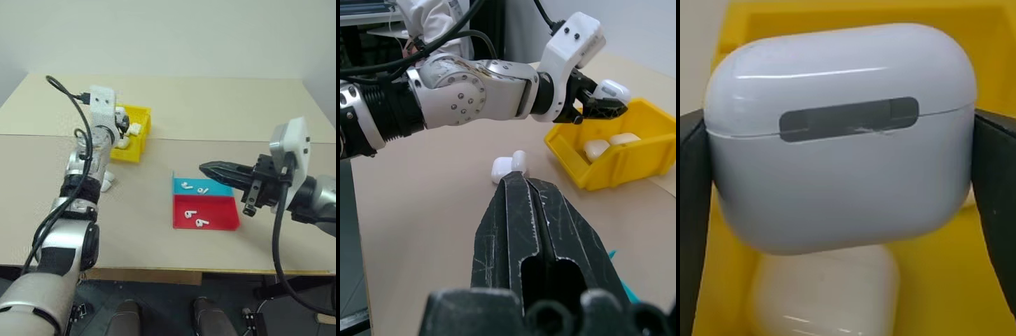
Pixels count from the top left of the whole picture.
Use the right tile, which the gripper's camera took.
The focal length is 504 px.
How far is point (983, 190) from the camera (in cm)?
9.0
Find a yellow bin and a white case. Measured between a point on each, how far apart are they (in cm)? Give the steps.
Yellow bin: pixel (1015, 37), depth: about 16.8 cm
White case: pixel (839, 133), depth: about 8.7 cm
Difference in the image plane: about 7.3 cm
Depth difference = 16.8 - 8.7 = 8.1 cm
Straight-line distance = sqrt(difference in the image plane^2 + depth difference^2) = sqrt(7.3^2 + 8.1^2) = 10.9 cm
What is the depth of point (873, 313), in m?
0.147
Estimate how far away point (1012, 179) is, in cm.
7.9
